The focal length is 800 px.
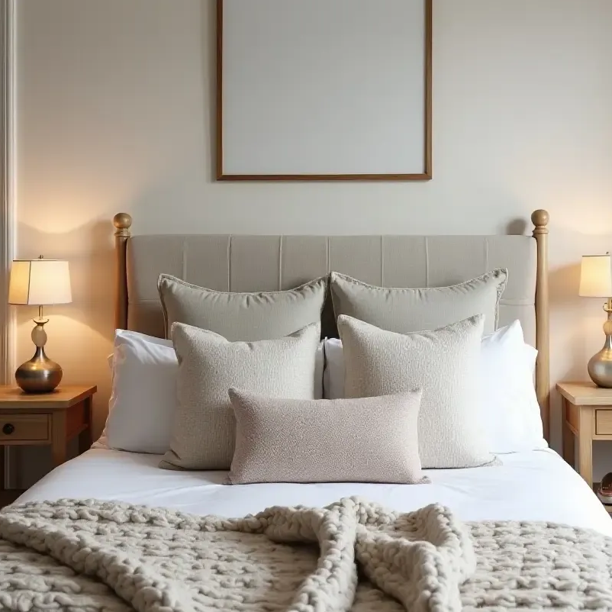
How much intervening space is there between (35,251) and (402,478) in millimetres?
1860

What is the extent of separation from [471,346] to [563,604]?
4.04 feet

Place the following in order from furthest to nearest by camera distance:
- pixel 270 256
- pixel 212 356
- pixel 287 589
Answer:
pixel 270 256, pixel 212 356, pixel 287 589

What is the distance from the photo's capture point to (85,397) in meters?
3.14

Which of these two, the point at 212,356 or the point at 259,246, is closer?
the point at 212,356

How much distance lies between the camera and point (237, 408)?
225 cm

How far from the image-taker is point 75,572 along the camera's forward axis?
1457 mm

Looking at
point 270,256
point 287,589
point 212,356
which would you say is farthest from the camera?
point 270,256

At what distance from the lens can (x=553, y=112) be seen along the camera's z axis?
315cm

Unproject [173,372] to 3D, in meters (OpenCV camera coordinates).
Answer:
(-0.43, 0.22, 2.62)

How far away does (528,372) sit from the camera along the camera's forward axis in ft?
8.96

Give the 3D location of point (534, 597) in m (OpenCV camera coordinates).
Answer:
(0.37, 0.47, 1.32)

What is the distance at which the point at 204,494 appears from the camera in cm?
213

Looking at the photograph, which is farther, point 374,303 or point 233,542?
point 374,303

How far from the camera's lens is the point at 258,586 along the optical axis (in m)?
1.42

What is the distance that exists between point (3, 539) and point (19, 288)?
1522mm

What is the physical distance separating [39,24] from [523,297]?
7.21 feet

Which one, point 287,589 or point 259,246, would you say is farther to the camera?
point 259,246

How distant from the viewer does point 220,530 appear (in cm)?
171

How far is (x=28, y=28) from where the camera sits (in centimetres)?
321

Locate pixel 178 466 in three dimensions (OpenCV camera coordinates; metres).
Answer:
(-0.37, 0.47, 2.39)

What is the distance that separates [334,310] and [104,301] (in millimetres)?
990

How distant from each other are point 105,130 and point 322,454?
173 cm
